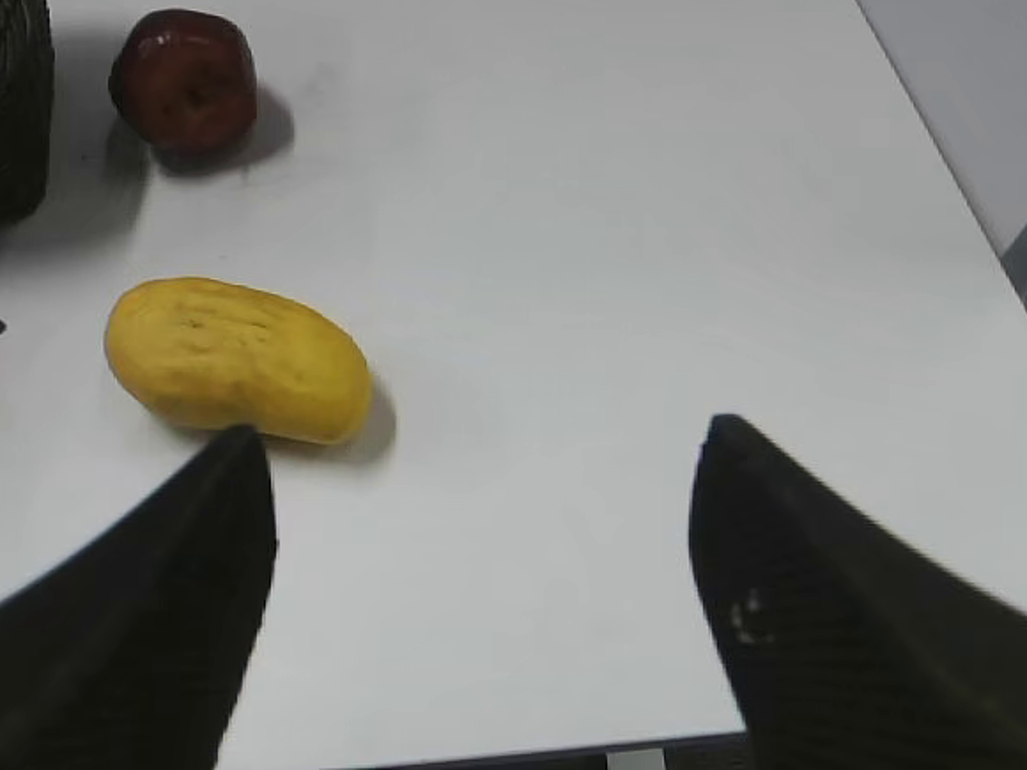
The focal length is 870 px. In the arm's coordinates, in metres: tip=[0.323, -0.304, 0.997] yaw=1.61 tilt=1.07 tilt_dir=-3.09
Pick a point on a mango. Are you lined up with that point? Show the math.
Mango: at (236, 361)
Where the gripper would land if lowered vertically: below the image
Error right in the image ≈ -0.095 m
Error up in the image ≈ 0.130 m
Image right, in the arm's axes = (cos(yaw), sin(yaw)) = (cos(1.61), sin(1.61)) = (-0.039, 0.999)
Image up, in the arm's axes = (-sin(yaw), cos(yaw)) = (-0.999, -0.039)
Move = error right * image right + error up * image up = -0.095 * (-0.039, 0.999) + 0.130 * (-0.999, -0.039) = (-0.126, -0.100) m
New position = tip + move = (0.323, -0.304) + (-0.126, -0.100) = (0.197, -0.404) m
Distance to move = sqrt((-0.126)^2 + (-0.100)^2) = 0.161 m
Lined up (within 0.02 m)? 0.161 >= 0.02, so no
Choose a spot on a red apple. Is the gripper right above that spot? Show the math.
Red apple: at (185, 80)
Where the gripper would land if lowered vertically: below the image
Error right in the image ≈ -0.145 m
Error up in the image ≈ 0.297 m
Image right, in the arm's axes = (cos(yaw), sin(yaw)) = (cos(1.61), sin(1.61)) = (-0.039, 0.999)
Image up, in the arm's axes = (-sin(yaw), cos(yaw)) = (-0.999, -0.039)
Move = error right * image right + error up * image up = -0.145 * (-0.039, 0.999) + 0.297 * (-0.999, -0.039) = (-0.291, -0.156) m
New position = tip + move = (0.323, -0.304) + (-0.291, -0.156) = (0.032, -0.460) m
Distance to move = sqrt((-0.291)^2 + (-0.156)^2) = 0.330 m
Lined up (within 0.02 m)? 0.330 >= 0.02, so no
